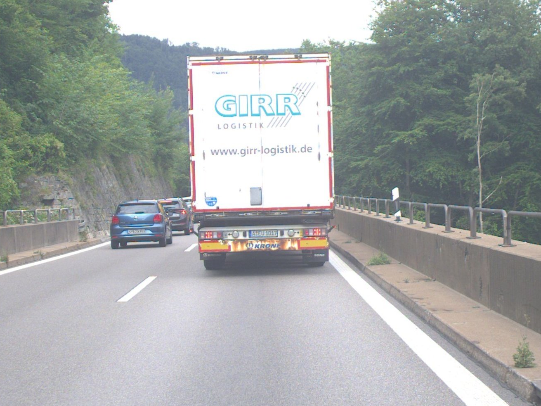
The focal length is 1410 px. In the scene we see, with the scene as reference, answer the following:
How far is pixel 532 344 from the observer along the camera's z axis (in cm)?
1256

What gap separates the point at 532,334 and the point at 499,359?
1751 millimetres

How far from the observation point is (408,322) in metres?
16.2

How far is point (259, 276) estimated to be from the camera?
25003 mm

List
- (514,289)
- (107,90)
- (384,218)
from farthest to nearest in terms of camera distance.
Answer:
(107,90) → (384,218) → (514,289)

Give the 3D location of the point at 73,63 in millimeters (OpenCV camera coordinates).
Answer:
(-9048, -6356, 65042)

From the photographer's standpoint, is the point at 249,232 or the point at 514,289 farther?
the point at 249,232

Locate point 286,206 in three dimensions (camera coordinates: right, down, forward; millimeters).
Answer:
(273, 64, 24466)

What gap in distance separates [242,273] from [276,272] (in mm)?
685

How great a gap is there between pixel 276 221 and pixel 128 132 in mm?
42796

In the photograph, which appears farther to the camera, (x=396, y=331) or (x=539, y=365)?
(x=396, y=331)

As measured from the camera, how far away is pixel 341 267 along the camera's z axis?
27109 mm

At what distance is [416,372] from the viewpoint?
38.9 feet

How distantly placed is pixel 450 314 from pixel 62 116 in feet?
138

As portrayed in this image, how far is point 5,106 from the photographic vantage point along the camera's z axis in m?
54.6

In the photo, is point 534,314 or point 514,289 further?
point 514,289

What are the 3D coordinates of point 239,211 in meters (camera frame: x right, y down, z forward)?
(-0.53, 0.15, 24.42)

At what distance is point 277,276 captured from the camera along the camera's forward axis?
2490cm

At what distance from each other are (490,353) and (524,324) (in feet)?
5.71

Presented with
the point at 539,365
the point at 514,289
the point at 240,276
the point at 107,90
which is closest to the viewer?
the point at 539,365

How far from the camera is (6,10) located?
53818mm

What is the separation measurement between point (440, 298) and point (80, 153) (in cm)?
4350

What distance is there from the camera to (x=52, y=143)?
5539 centimetres
